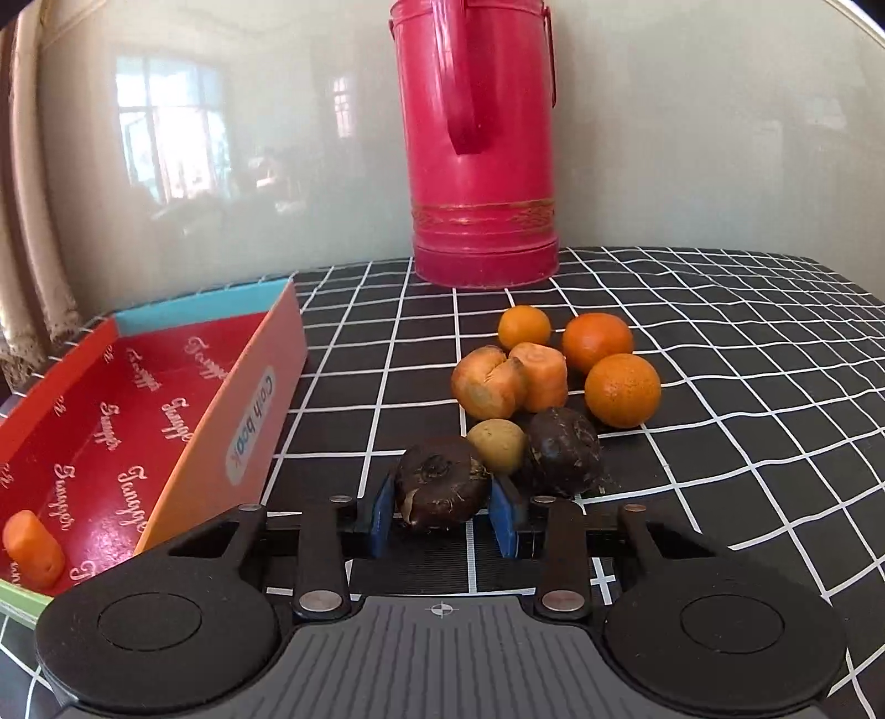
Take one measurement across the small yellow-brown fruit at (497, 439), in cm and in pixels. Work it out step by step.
True size ≈ 2.4 cm
Edges: (484, 420), (517, 468)
Size in the image = √((517 - 484)² + (468 - 420)²) = 58 px
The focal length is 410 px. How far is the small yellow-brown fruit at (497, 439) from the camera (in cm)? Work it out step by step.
Distance from the camera = focal length · true size / size in the image = 410 · 2.4 / 58 = 17.0 cm
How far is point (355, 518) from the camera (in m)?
0.099
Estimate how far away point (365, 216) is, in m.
0.457
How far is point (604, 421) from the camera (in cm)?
18.6
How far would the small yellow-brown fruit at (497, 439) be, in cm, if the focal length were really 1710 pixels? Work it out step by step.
Distance from the camera = focal length · true size / size in the image = 1710 · 2.4 / 58 = 70.8 cm
